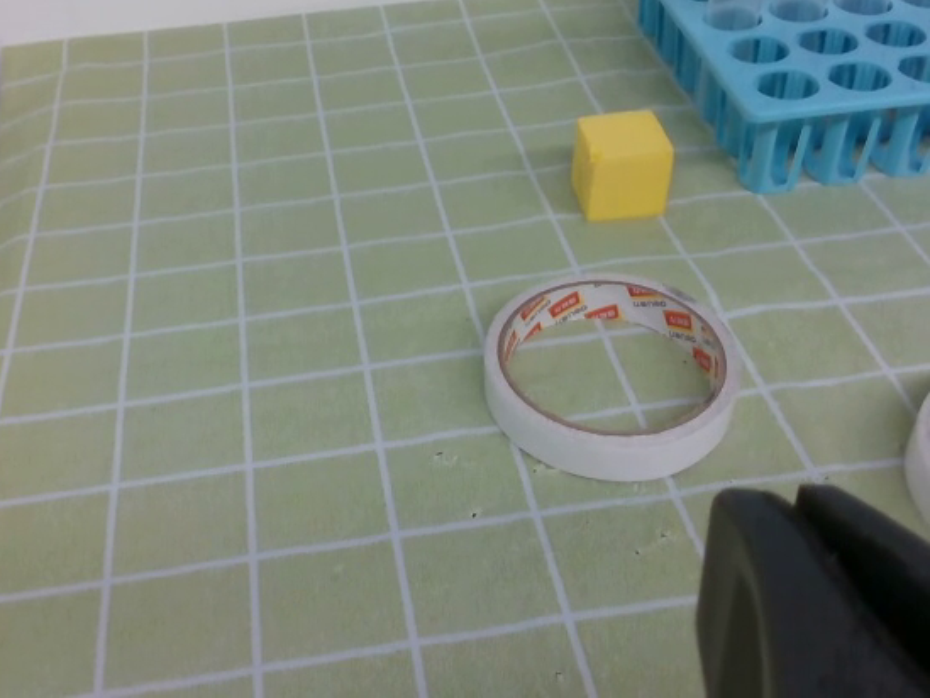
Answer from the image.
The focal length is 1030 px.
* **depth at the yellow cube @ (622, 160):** 18.2 in.
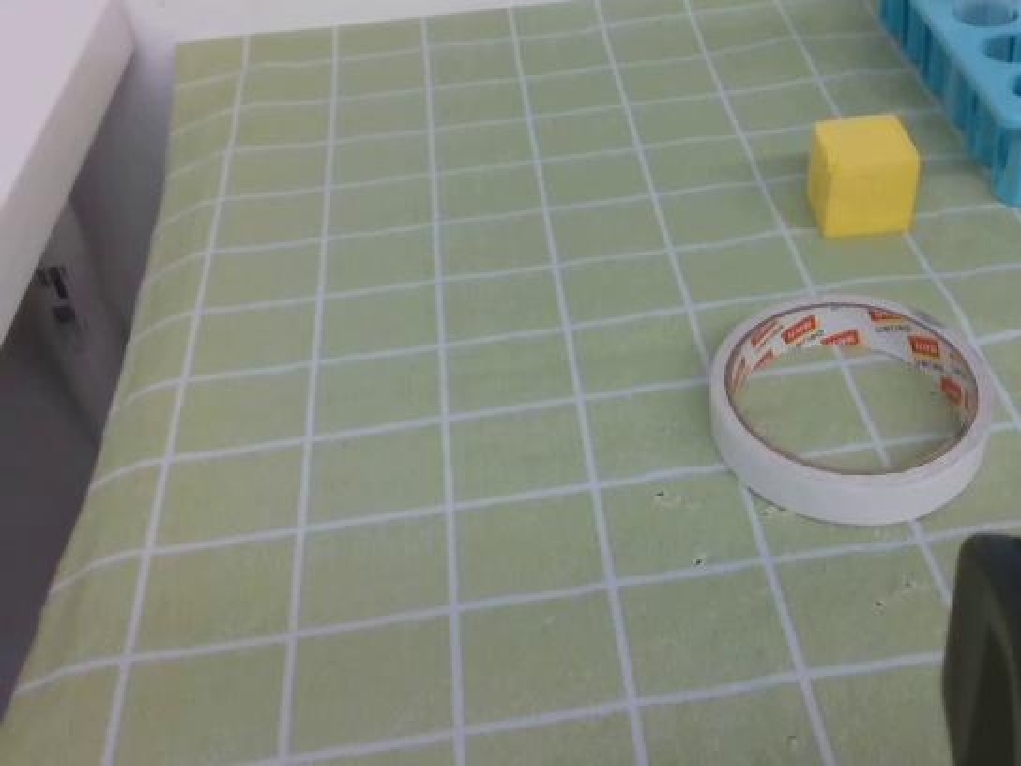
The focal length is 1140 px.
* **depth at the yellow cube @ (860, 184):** 18.4 in.
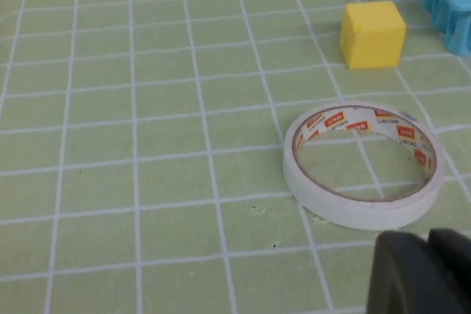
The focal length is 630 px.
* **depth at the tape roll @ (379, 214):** 14.1 in.
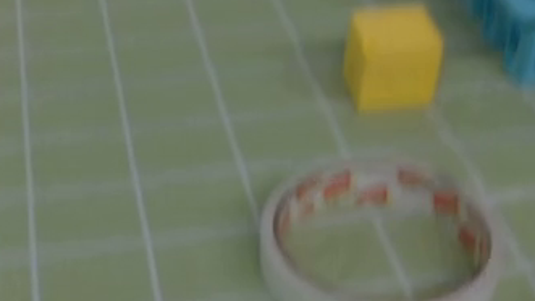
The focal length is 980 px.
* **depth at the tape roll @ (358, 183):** 16.9 in.
